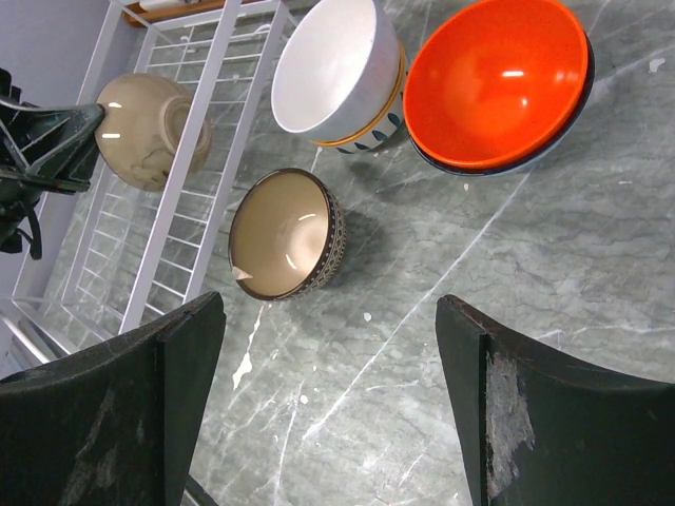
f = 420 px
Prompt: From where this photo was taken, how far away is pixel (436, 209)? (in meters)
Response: 0.333 meters

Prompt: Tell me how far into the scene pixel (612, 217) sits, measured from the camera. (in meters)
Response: 0.263 meters

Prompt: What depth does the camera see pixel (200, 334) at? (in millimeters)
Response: 118 millimeters

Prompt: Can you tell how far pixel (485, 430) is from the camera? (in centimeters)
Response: 10.0 centimeters

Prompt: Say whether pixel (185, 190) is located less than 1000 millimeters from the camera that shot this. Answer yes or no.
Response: yes

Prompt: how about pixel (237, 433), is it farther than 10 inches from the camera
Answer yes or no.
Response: yes

